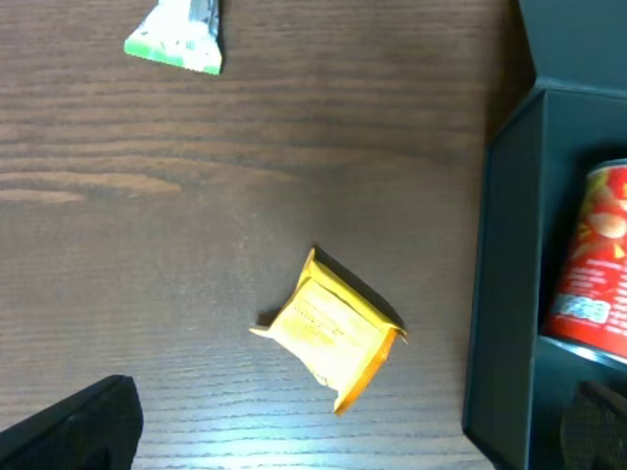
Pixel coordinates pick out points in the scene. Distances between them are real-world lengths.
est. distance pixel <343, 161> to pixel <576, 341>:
168 mm
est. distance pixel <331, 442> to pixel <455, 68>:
249 mm
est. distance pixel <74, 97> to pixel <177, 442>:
227 mm
